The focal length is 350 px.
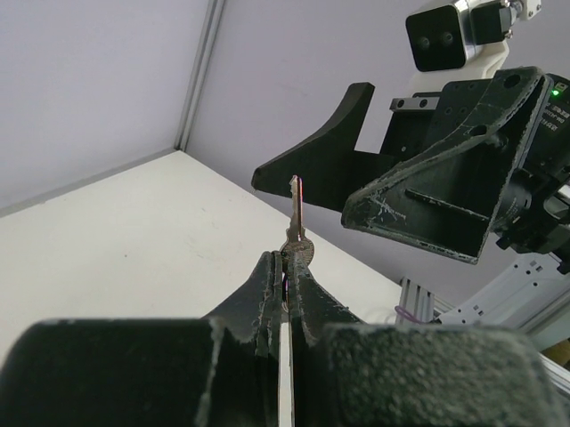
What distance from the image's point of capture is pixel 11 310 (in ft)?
1.568

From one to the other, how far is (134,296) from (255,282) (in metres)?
0.533

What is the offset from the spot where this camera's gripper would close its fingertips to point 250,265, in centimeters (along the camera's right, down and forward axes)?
(-7.2, 8.3, 57.8)

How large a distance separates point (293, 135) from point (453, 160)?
2.393 ft

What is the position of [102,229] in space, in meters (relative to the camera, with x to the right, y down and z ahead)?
(-0.343, 0.023, 0.652)

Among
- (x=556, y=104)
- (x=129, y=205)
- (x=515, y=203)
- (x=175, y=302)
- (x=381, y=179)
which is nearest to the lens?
(x=381, y=179)

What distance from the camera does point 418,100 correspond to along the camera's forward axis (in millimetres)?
241

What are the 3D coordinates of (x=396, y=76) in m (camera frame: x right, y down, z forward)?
(0.238, -0.301, 0.740)

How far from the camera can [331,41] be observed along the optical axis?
76.0cm

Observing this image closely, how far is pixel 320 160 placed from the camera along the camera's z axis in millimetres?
252

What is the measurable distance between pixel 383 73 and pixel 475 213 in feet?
2.167

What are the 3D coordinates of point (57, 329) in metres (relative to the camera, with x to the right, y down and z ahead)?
(-0.022, 0.011, 0.034)

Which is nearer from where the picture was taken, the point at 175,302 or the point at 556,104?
the point at 556,104

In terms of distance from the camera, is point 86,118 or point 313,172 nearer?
point 313,172

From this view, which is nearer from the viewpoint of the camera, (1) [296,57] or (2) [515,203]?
(2) [515,203]

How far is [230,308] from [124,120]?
2.611 ft

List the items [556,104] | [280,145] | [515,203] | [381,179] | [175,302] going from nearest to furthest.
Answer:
[381,179] < [556,104] < [515,203] < [175,302] < [280,145]

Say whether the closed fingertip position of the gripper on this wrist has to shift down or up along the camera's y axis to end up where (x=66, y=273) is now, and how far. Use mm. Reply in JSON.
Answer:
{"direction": "down", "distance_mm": 72}

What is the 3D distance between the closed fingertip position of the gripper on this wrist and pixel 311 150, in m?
0.118

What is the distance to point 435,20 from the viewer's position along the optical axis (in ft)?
0.731

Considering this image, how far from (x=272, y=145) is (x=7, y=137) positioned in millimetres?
548

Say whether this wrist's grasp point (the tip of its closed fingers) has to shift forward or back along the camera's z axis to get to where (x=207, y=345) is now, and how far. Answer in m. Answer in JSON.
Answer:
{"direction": "back", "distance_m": 0.117}

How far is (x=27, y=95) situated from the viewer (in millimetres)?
544

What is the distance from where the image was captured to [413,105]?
24.2cm

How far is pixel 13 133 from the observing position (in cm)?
55.9

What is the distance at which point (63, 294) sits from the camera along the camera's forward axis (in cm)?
52.4
